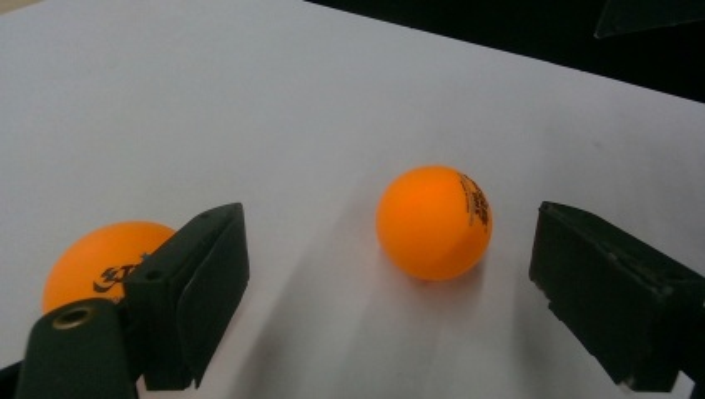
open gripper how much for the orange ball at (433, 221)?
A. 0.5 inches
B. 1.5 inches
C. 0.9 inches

B

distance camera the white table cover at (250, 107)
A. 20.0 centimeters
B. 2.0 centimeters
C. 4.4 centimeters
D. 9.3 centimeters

A

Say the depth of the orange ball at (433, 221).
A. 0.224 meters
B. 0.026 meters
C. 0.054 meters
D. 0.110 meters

D

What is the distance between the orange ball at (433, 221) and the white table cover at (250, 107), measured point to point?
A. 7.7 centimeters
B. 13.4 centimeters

B

